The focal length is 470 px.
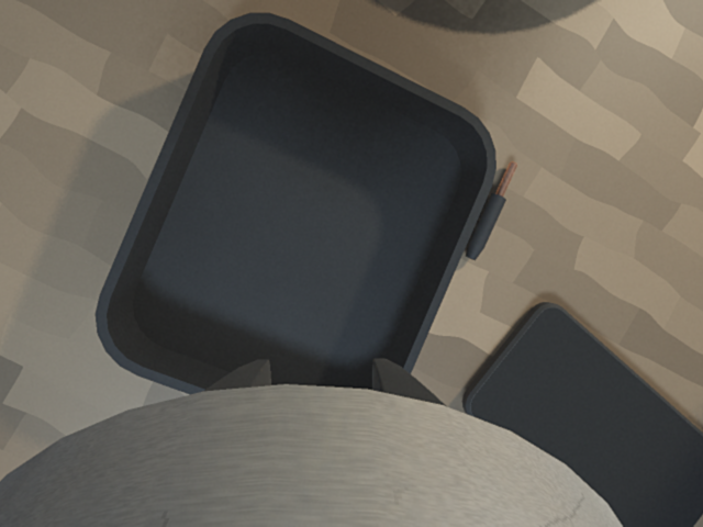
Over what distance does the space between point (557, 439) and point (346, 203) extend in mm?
157

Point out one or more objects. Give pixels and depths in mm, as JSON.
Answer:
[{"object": "phone", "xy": [599, 422], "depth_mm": 236}, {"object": "tray", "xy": [294, 216], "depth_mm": 214}, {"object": "plug", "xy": [489, 215], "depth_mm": 222}]

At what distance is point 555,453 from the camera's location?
23.4cm

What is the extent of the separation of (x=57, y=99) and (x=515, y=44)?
209mm

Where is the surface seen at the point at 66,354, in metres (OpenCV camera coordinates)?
(-0.126, 0.040, 0.209)

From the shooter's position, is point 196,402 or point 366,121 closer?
point 196,402

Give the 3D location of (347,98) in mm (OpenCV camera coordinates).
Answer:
(-2, -75, 214)

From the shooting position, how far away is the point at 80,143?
0.668 ft

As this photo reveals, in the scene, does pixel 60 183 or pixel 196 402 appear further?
pixel 60 183

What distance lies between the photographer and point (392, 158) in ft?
0.72

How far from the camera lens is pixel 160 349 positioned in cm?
20.7

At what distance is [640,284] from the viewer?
0.24 metres

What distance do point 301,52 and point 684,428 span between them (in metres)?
0.27

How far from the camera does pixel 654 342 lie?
0.25 m

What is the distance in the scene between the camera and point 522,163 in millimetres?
230

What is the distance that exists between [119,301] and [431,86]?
6.59 inches

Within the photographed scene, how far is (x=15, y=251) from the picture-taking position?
0.20 metres
